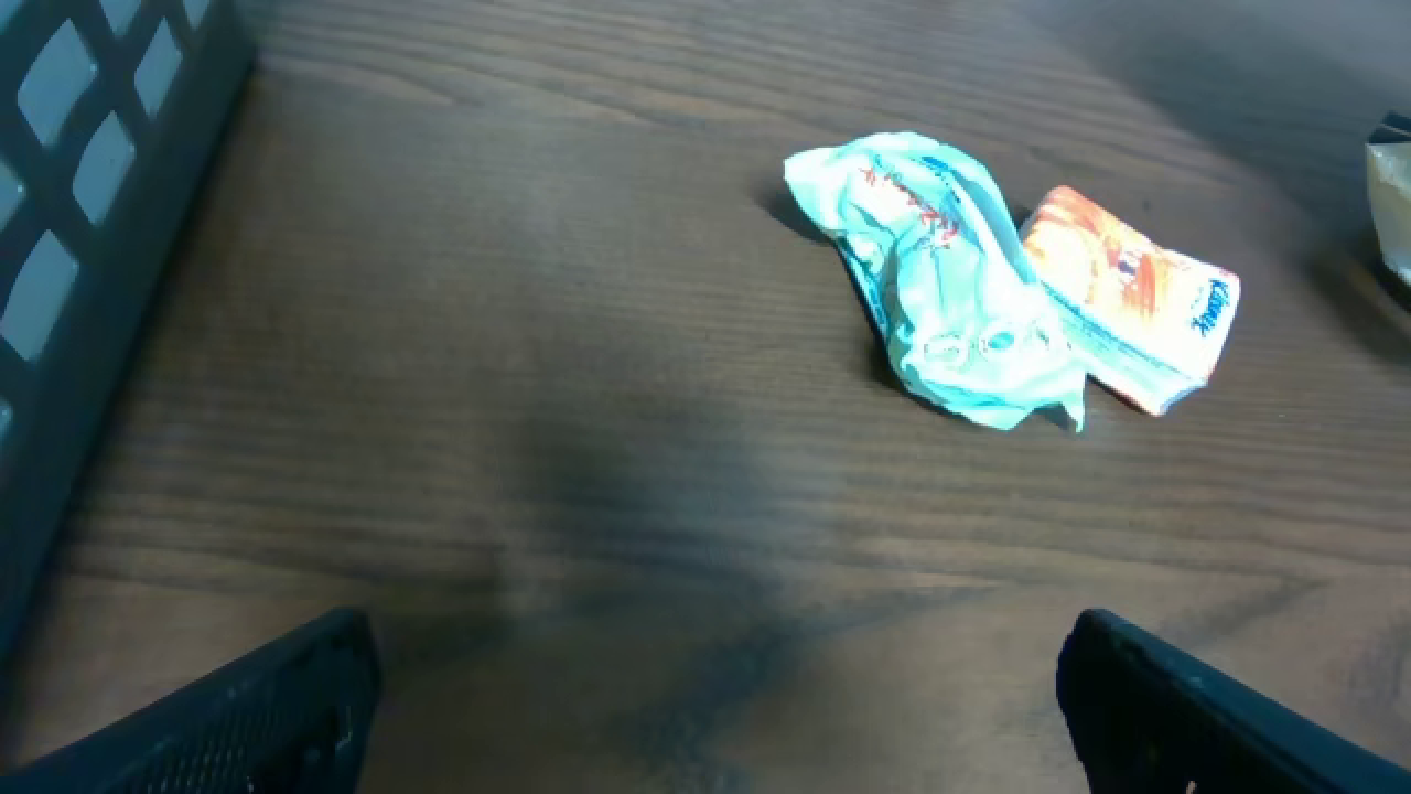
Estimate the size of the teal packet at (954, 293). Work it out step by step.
True size ≈ 10.3 cm
Endpoints: (864, 137), (1025, 416)
Size in pixels = √((1025 - 864)² + (416 - 137)²) = 322 px
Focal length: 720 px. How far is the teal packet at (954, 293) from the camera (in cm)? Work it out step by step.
Depth = focal length · true size / size in pixels = 720 · 10.3 / 322 = 23.0 cm
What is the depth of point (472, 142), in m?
0.250
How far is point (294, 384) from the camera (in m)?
0.194
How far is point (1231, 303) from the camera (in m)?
0.233
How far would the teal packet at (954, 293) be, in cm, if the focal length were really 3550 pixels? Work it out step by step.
Depth = focal length · true size / size in pixels = 3550 · 10.3 / 322 = 113.6 cm
